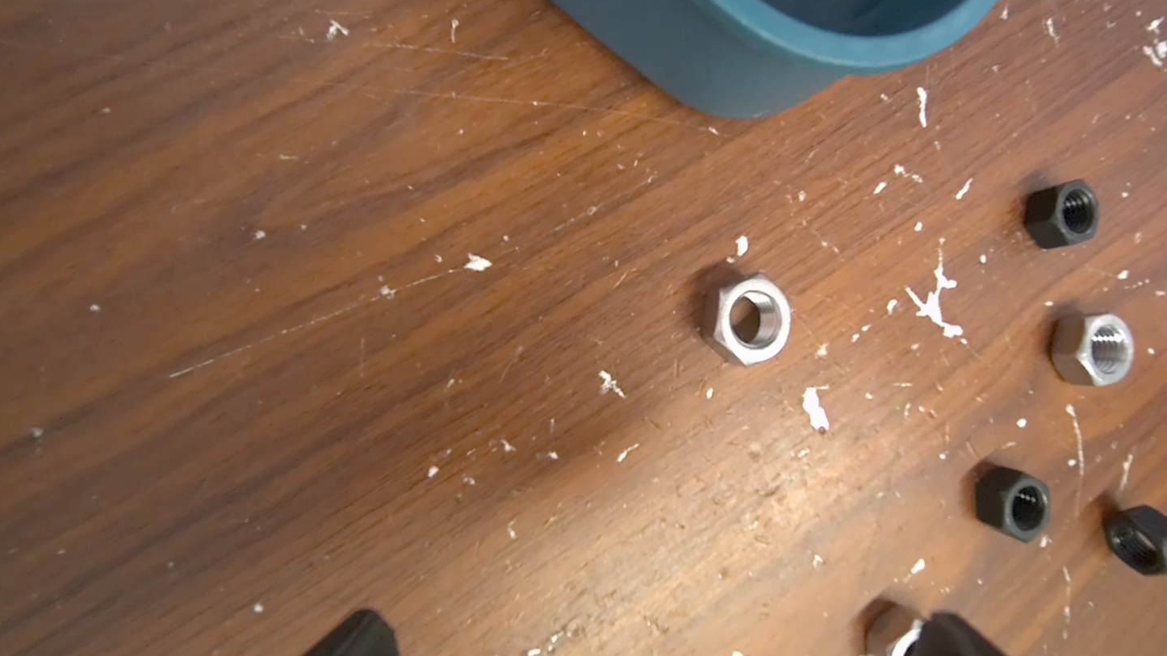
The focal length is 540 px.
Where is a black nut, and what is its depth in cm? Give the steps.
Pixel: (1064, 207)
Edge pixels: (1025, 224), (1099, 206)
Size in pixels = sqrt((1099 - 1025)^2 + (224 - 206)^2) = 76 px
Actual size: about 2.6 cm
Distance = focal length * actual size / size in pixels = 540 * 2.6 / 76 = 18.5 cm
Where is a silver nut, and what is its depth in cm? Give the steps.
Pixel: (746, 328)
Edge pixels: (705, 336), (790, 308)
Size in pixels = sqrt((790 - 705)^2 + (336 - 308)^2) = 89 px
Actual size: about 2.8 cm
Distance = focal length * actual size / size in pixels = 540 * 2.8 / 89 = 17.0 cm
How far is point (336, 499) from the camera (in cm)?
14.3
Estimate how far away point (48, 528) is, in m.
0.127
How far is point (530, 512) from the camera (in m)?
0.155
